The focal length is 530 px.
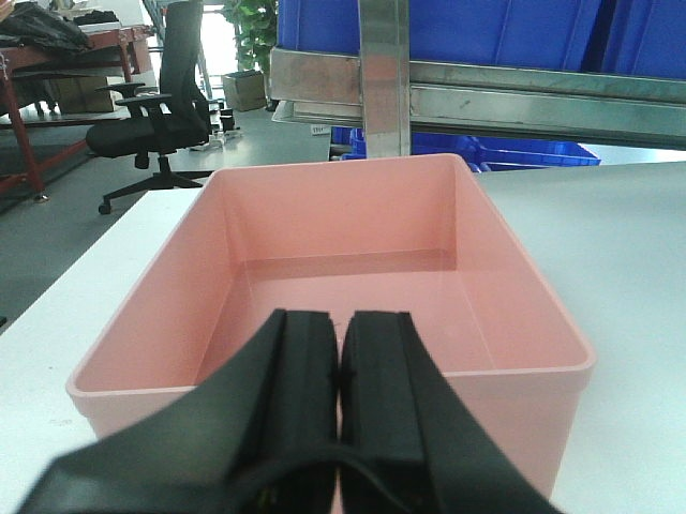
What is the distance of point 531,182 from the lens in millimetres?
699

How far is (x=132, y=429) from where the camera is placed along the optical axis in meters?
0.069

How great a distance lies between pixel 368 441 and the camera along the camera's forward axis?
0.072 metres

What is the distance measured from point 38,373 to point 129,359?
17.1 cm

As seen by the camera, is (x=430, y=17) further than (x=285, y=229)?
Yes

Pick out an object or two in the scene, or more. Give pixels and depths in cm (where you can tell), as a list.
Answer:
- pink box [353, 258]: 52.9 cm
- office chair [151, 119]

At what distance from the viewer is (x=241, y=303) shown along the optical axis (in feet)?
1.543

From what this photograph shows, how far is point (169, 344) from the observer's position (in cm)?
34.4

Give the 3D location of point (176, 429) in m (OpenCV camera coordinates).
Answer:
(-0.021, 0.026, 0.071)

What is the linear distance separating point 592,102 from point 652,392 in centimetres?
49.6

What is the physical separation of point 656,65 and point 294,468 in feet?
2.709

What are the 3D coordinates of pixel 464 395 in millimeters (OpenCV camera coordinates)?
(58, 70, 230)

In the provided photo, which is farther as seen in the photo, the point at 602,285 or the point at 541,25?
the point at 541,25

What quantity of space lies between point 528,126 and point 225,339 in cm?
53.0

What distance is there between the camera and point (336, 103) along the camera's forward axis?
708mm

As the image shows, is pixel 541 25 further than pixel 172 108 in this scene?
No

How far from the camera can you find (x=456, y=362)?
1.228 ft

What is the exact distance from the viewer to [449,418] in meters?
0.078
